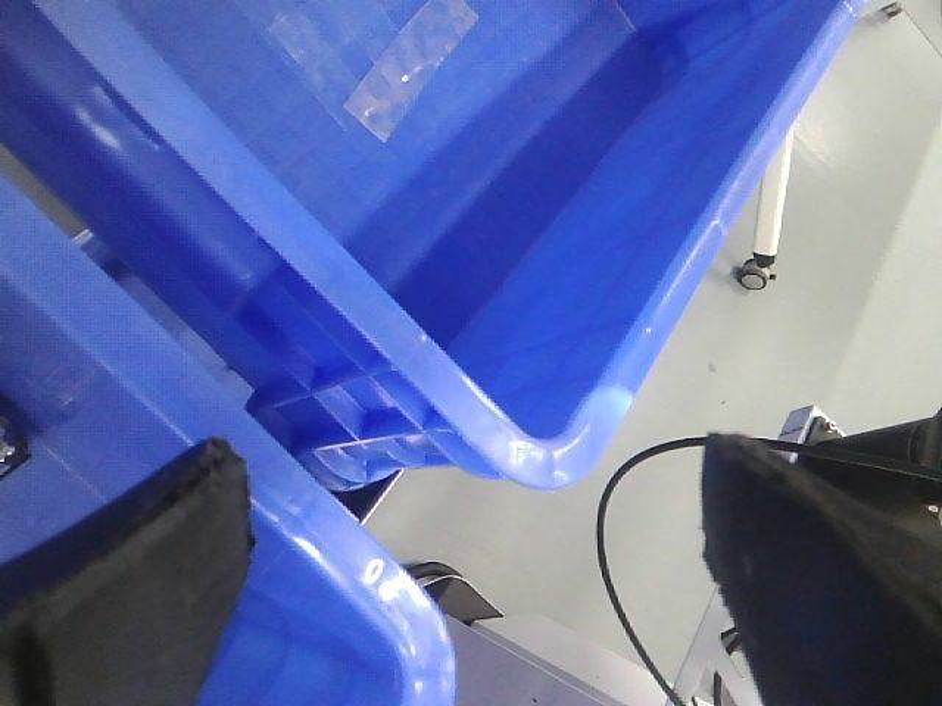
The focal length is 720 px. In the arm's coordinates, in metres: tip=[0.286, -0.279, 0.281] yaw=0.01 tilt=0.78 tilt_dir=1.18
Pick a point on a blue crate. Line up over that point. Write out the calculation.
Blue crate: at (439, 219)
Where the gripper would land: (348, 548)
Gap right in the picture ≈ 0.080 m
Gap up in the picture ≈ 0.191 m
Picture right, in the arm's axes = (cos(yaw), sin(yaw)) = (cos(0.01), sin(0.01)) = (1.000, 0.010)
Picture up, in the arm's axes = (-sin(yaw), cos(yaw)) = (-0.010, 1.000)
Move = gap right × picture right + gap up × picture up = 0.080 × (1.000, 0.010) + 0.191 × (-0.010, 1.000) = (0.078, 0.192) m
Target = tip + move = (0.286, -0.279) + (0.078, 0.192) = (0.364, -0.087) m
Length of the move = √(0.078² + 0.192²) = 0.207 m
Lined up before moving (within 0.02 m)? 0.207 ≥ 0.02, so no
